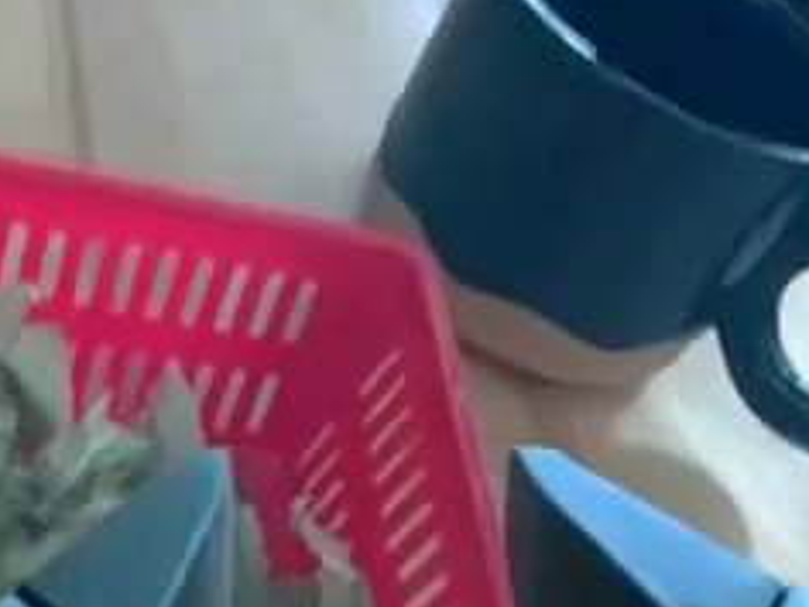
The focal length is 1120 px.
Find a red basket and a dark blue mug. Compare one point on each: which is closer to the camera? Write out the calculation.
Red basket: pixel (262, 296), depth ≈ 21.5 cm
Dark blue mug: pixel (625, 142), depth ≈ 24.0 cm
Compare the depths: 21.5 < 24.0
Closer: red basket
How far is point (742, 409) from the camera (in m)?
0.315
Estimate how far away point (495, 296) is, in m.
0.274
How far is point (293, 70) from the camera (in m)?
0.353
